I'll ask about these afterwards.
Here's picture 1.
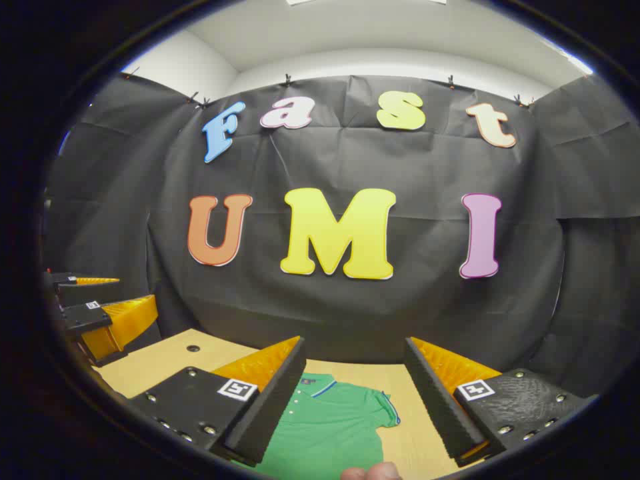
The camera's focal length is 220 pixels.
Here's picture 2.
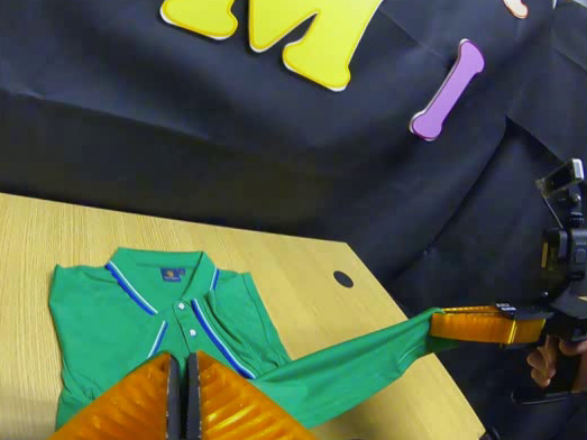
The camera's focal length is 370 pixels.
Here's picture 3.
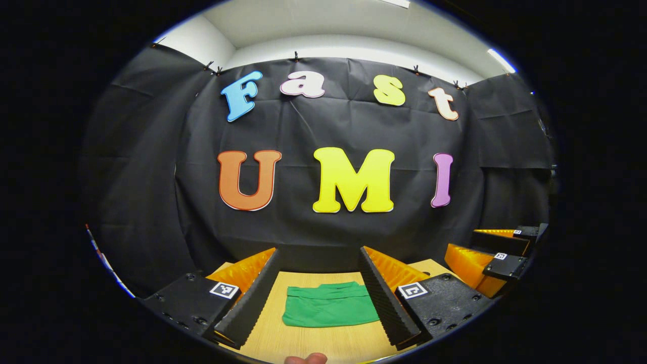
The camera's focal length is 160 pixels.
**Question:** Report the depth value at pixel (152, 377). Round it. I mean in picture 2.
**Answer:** 4 inches

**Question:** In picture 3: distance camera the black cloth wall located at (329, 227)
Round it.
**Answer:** 24 inches

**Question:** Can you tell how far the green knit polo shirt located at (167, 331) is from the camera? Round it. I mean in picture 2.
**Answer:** 14 inches

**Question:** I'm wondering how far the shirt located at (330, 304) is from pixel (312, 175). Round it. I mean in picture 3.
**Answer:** 21 inches

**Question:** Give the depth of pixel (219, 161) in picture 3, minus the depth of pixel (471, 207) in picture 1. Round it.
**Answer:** 4 inches

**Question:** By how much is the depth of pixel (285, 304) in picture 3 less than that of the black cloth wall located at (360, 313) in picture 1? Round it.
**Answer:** 8 inches

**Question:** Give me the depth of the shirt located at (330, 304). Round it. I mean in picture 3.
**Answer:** 15 inches

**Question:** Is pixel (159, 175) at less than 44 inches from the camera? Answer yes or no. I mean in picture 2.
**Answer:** Yes

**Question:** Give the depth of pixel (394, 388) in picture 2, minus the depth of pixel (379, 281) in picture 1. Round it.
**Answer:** -4 inches

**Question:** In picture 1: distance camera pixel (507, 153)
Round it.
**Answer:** 19 inches

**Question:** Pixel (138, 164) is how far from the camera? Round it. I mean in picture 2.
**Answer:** 19 inches

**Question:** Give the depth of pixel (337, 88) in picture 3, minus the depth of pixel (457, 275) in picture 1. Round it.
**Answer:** 5 inches

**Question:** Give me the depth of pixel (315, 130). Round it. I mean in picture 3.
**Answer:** 25 inches

